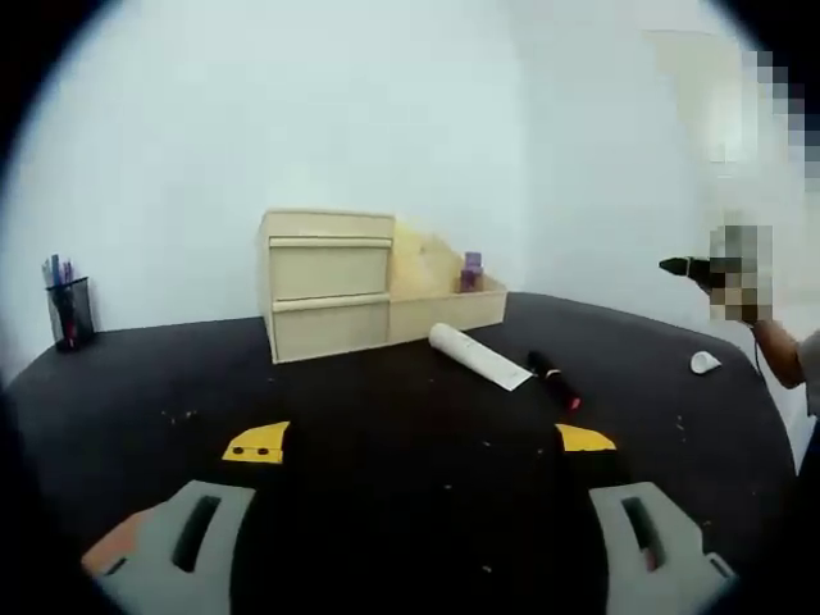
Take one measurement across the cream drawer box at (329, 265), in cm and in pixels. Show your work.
Physical span ≈ 5.7 cm
Edges: (329, 238), (329, 296)
Span in pixels = 296 - 238 = 58 px
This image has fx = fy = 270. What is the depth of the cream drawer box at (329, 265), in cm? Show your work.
Depth = focal length · physical span / span in pixels = 270 · 5.7 / 58 = 26.5 cm
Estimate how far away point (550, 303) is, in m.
0.628
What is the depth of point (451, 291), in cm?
43.2
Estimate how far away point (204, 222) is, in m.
0.313
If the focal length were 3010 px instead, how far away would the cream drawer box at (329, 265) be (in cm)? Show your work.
Depth = focal length · physical span / span in pixels = 3010 · 5.7 / 58 = 295.8 cm
